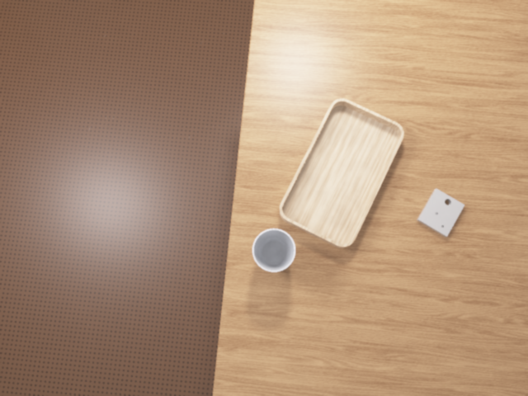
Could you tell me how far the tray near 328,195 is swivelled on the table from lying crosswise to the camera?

63 deg

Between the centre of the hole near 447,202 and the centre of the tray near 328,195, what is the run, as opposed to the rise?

0.22 m

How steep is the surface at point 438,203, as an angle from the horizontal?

0 deg

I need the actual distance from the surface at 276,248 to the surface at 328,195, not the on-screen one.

0.15 m

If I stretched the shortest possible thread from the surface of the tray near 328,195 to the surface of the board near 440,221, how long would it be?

0.10 m

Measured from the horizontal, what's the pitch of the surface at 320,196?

0 deg

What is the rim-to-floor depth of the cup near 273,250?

0.08 m

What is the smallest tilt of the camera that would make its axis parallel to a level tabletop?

80 deg

